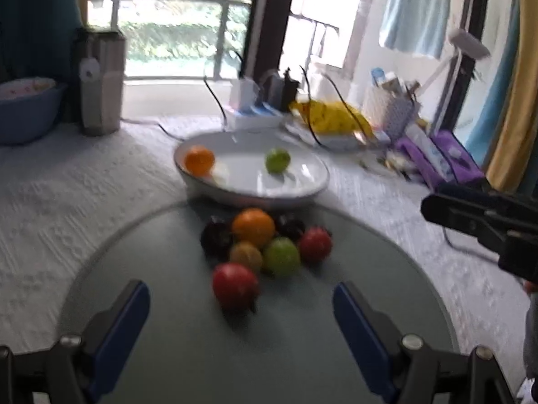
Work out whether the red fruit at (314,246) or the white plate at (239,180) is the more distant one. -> the white plate
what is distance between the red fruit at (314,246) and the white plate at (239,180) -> 12.7 cm
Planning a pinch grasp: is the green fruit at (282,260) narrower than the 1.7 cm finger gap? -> no
